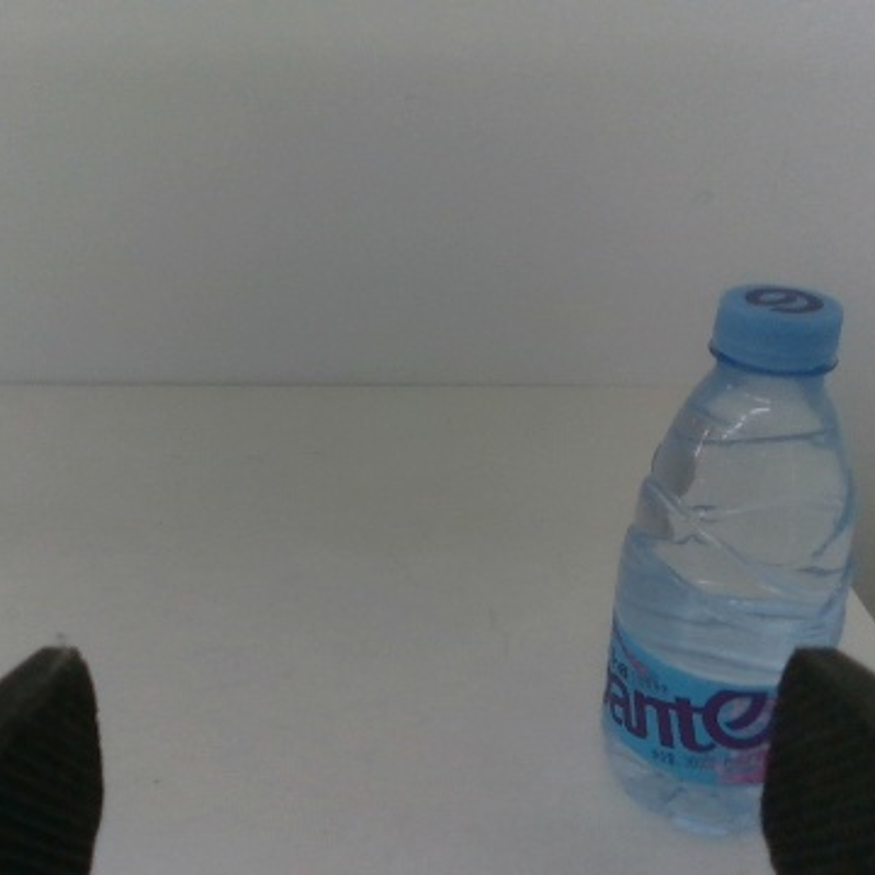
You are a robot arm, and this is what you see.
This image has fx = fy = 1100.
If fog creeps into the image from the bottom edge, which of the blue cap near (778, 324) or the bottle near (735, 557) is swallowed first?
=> the bottle
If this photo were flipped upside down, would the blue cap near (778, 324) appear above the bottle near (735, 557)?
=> no
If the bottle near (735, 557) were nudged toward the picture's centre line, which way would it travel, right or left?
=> left
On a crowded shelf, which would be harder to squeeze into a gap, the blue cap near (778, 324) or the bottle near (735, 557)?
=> the bottle
